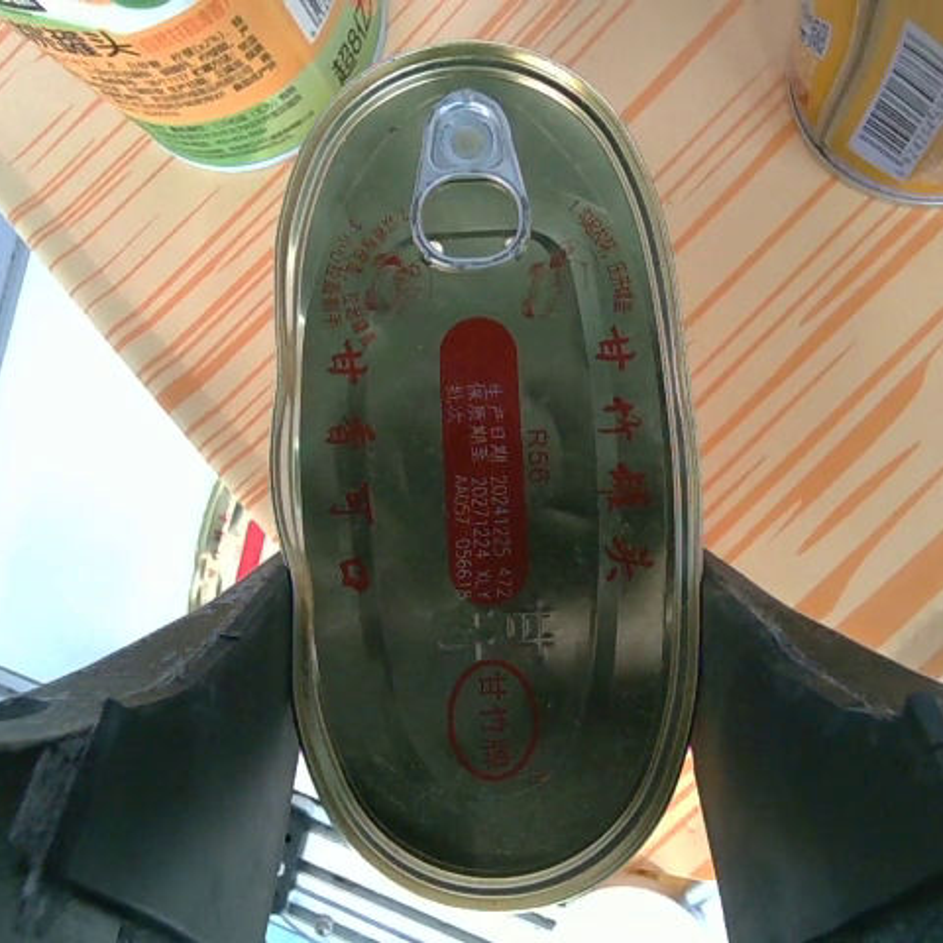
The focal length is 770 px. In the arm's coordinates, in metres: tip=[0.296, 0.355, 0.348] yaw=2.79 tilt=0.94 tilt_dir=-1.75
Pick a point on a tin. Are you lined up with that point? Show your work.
Tin: at (488, 482)
Where the gripper would land, going straight down: (499, 557)
Error right in the picture ≈ 0.006 m
Error up in the picture ≈ 0.014 m
Picture right, in the arm's axes = (cos(yaw), sin(yaw)) = (cos(2.79), sin(2.79)) = (-0.939, 0.344)
Picture up, in the arm's axes = (-sin(yaw), cos(yaw)) = (-0.344, -0.939)
Move = error right * picture right + error up * picture up = 0.006 * (-0.939, 0.344) + 0.014 * (-0.344, -0.939) = (-0.010, -0.011) m
Target = tip + move = (0.296, 0.355) + (-0.010, -0.011) = (0.286, 0.344) m
Length of the move = sqrt((-0.010)^2 + (-0.011)^2) = 0.015 m
Lined up (within 0.02 m)? 0.015 < 0.02, so yes
